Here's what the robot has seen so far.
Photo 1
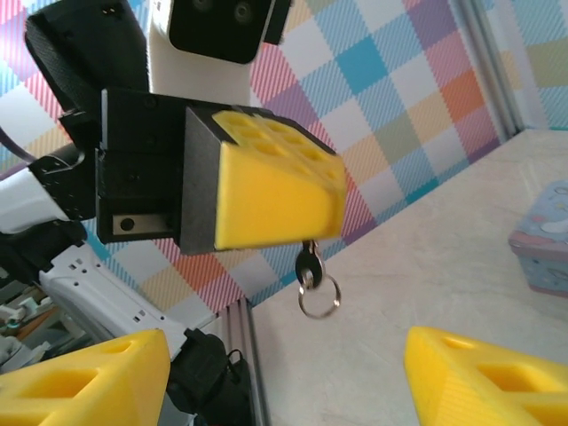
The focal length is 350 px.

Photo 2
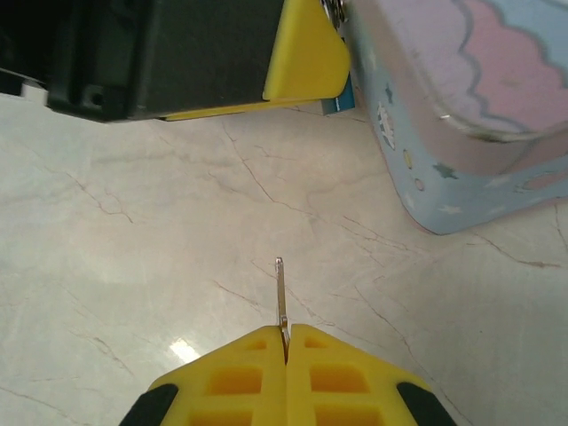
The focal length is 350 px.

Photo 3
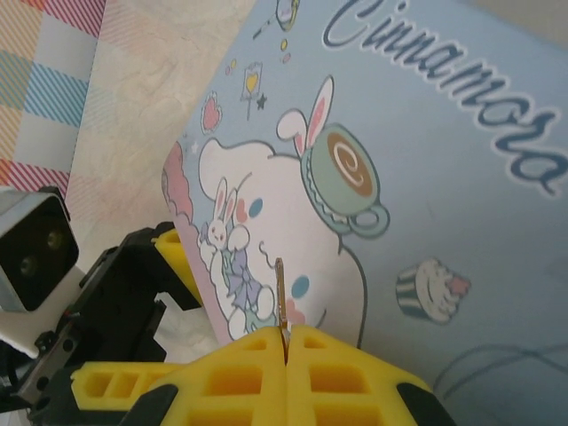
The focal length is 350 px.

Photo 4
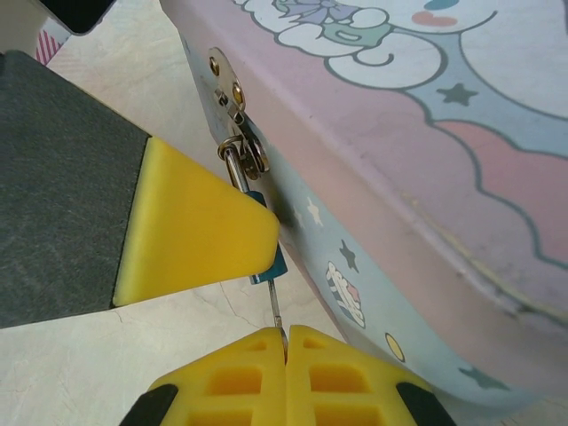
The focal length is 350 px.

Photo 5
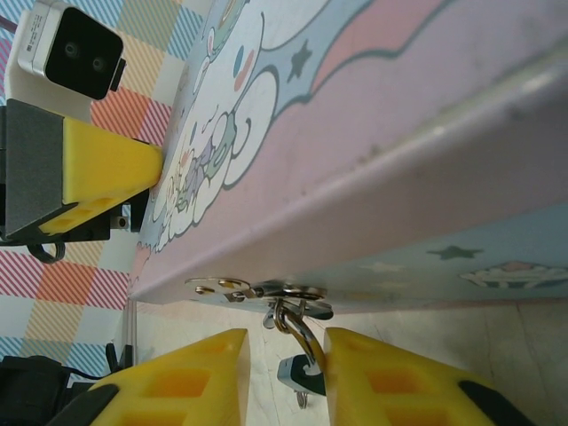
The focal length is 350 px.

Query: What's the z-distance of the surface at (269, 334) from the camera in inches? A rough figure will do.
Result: About 7 in.
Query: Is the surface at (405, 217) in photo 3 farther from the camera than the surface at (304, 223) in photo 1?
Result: No.
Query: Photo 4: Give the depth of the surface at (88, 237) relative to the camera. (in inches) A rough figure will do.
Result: About 3 in.
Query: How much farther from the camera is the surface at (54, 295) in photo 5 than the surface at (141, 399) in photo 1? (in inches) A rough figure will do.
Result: 23 in.
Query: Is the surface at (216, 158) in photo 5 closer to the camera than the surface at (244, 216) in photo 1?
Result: Yes.
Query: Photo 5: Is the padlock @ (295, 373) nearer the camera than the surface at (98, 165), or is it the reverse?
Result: The padlock @ (295, 373).
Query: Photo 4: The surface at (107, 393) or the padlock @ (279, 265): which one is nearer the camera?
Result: The padlock @ (279, 265).
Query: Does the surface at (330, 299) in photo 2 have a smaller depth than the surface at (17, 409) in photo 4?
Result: Yes.
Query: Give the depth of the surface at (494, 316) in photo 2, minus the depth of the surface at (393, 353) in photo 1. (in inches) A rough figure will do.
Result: -13 in.
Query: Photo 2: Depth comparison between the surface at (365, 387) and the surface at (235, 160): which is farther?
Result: The surface at (235, 160).
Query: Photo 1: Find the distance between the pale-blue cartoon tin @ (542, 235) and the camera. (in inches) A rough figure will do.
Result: About 15 in.
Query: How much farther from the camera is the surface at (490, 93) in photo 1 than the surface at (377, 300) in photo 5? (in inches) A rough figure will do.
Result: 27 in.
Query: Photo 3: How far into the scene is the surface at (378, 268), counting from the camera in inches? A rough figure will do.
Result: About 3 in.
